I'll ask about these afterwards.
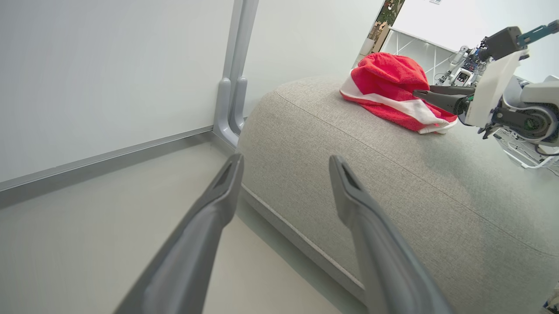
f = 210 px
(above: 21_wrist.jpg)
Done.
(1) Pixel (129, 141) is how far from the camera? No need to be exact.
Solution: about 50 cm
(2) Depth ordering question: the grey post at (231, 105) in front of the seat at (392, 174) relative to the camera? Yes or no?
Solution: no
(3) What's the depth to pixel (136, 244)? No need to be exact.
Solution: about 41 cm
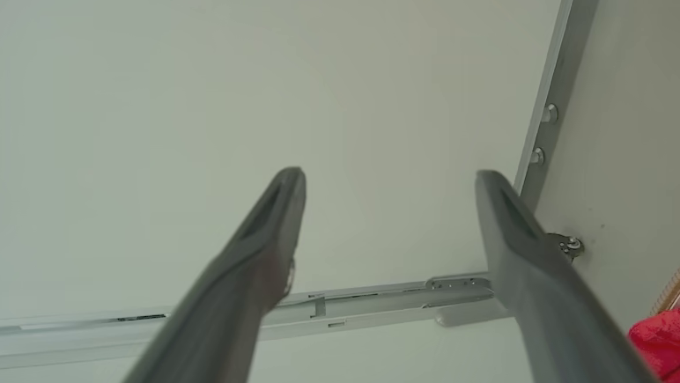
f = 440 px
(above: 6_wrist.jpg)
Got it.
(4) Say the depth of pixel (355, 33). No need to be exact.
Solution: about 64 cm
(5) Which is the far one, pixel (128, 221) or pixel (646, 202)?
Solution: pixel (128, 221)
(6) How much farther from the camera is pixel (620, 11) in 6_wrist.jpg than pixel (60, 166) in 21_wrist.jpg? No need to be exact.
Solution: 19 cm
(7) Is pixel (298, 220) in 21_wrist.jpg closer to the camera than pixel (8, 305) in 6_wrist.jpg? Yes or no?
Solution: yes
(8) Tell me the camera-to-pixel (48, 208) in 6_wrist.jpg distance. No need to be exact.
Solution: about 78 cm
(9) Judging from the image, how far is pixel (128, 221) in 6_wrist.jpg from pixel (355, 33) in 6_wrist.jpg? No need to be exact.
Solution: about 53 cm
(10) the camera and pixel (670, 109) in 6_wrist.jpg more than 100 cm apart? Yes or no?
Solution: no
